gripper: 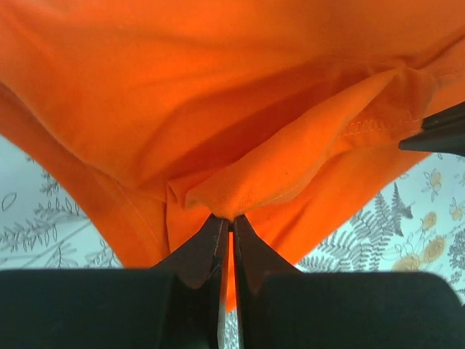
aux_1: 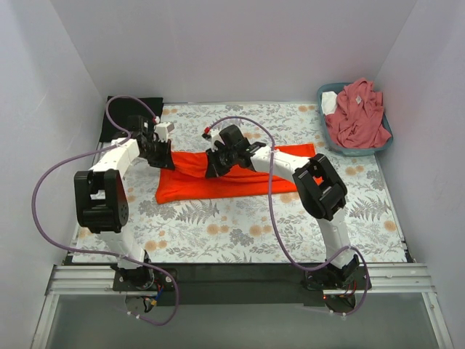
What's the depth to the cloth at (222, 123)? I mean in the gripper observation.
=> 19.7 centimeters
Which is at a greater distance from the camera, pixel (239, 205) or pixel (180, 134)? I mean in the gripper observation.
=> Pixel (180, 134)
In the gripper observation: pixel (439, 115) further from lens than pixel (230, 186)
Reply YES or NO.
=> YES
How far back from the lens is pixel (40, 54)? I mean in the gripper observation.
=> 14.2 centimeters
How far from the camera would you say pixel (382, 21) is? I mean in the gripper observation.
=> 21.6 centimeters
